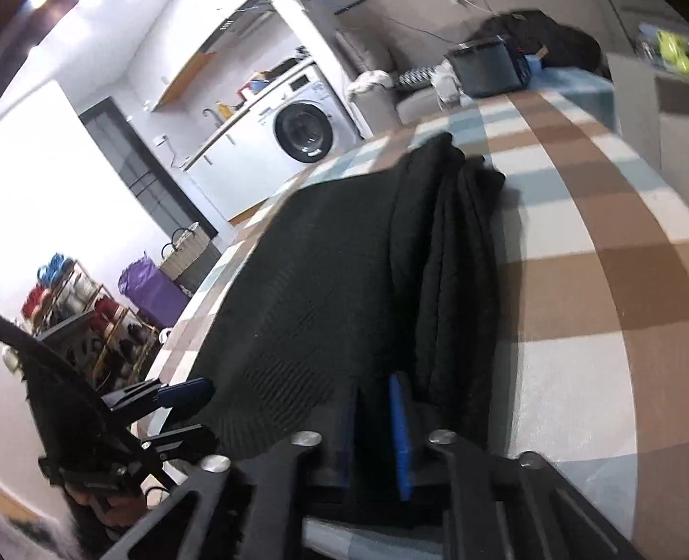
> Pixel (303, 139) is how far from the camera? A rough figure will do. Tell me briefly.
2.24 m or so.
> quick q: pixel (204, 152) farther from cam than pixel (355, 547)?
Yes.
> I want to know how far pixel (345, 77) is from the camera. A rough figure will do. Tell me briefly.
Approximately 1.75 m.
